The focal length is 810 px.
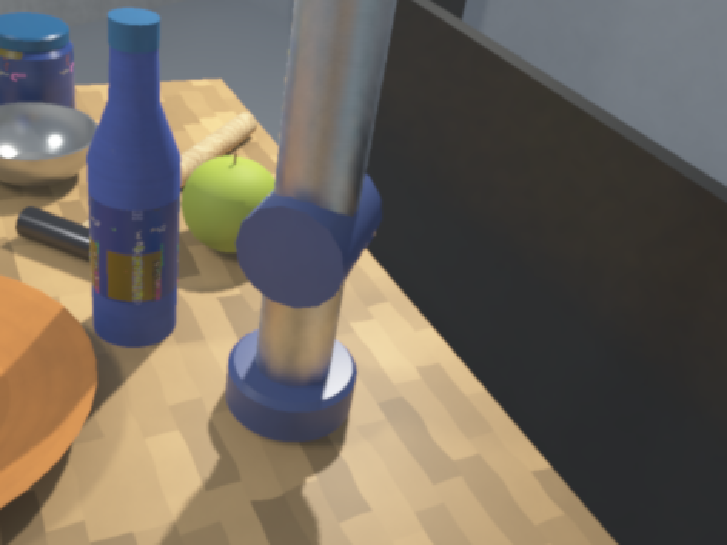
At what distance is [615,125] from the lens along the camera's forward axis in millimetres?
618

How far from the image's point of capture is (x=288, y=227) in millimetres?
442

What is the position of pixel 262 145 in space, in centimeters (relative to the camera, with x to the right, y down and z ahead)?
(-10.9, -13.8, 87.0)

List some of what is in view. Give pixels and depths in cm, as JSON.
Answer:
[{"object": "bowl", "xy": [30, 140], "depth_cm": 77.6}, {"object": "jar", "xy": [30, 60], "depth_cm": 76.8}, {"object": "bottle", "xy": [134, 193], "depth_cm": 50.6}]

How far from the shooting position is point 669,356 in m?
0.598

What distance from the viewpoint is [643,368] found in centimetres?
62.3

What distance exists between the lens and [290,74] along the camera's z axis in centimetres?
41.6

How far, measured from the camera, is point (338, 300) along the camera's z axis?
497 mm

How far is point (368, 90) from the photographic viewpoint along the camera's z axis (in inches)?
16.30

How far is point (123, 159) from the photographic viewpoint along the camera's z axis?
1.628ft
